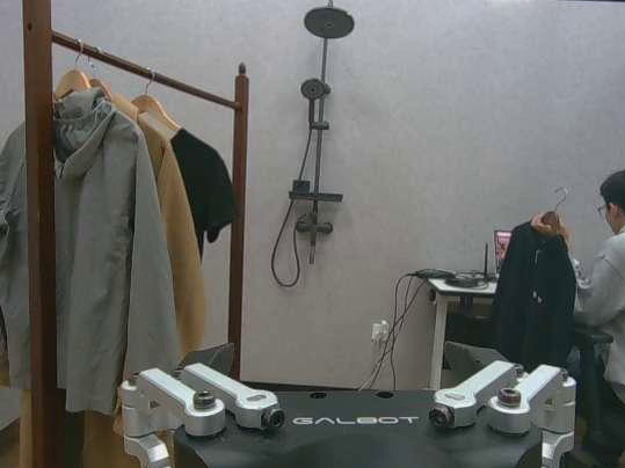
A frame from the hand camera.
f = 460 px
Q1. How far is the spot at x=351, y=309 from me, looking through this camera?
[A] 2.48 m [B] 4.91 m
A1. A

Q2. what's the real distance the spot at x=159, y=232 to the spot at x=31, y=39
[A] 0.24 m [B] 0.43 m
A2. B

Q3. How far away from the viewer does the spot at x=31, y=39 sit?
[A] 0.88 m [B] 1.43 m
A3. A

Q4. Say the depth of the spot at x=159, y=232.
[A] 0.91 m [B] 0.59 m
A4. A

